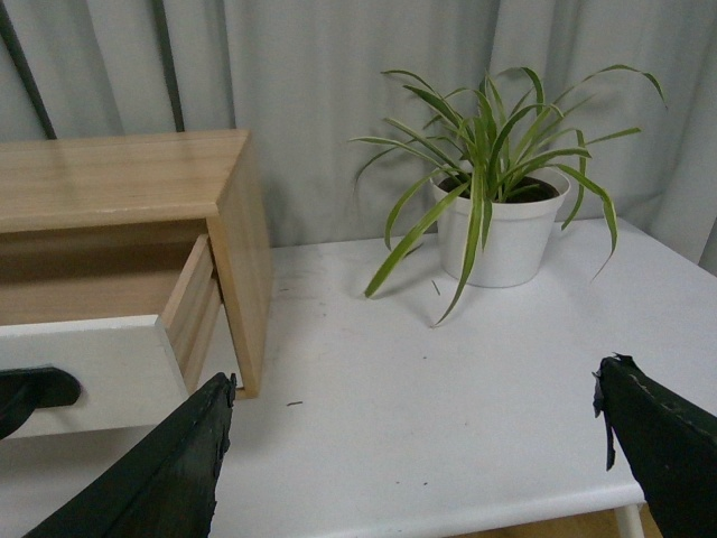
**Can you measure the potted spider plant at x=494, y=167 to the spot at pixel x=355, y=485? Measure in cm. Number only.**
40.7

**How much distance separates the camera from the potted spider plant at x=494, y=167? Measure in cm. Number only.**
56.4

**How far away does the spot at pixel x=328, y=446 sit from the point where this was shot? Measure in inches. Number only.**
15.8

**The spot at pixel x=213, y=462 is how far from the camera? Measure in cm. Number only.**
8.8

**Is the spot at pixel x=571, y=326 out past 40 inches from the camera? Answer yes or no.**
No

